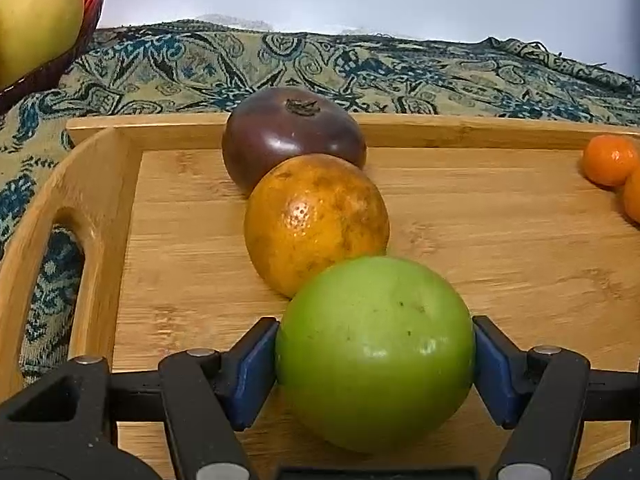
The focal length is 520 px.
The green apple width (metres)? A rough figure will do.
0.05 m

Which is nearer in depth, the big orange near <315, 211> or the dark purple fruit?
the big orange

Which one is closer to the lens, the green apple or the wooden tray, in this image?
the green apple

